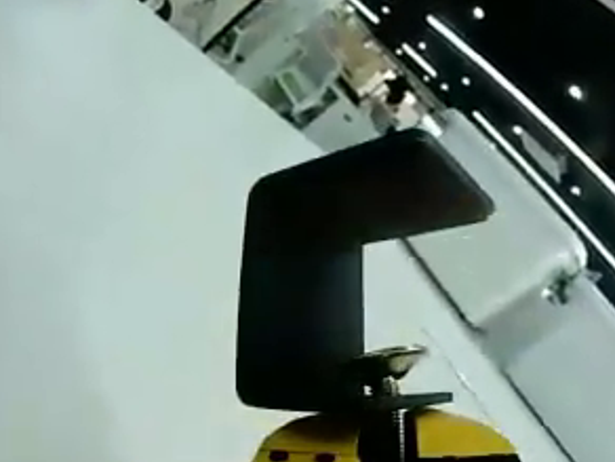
How far would I have to move to get from the black C-shaped clamp fixture at <333, 264> to the white desk at <62, 317> in a straight line?
1) 0.113 m
2) 0.180 m
3) 0.071 m
4) 0.288 m
1

Tell me if the white desk at <62, 317> is farther away than the black C-shaped clamp fixture at <333, 264>.
1) No
2) Yes
2

distance from pixel <413, 444> to pixel <253, 176>?
1) 0.250 m
2) 0.650 m
3) 0.403 m
4) 1.047 m
3

distance camera pixel <205, 357>
1) 0.213 m
2) 0.447 m
1

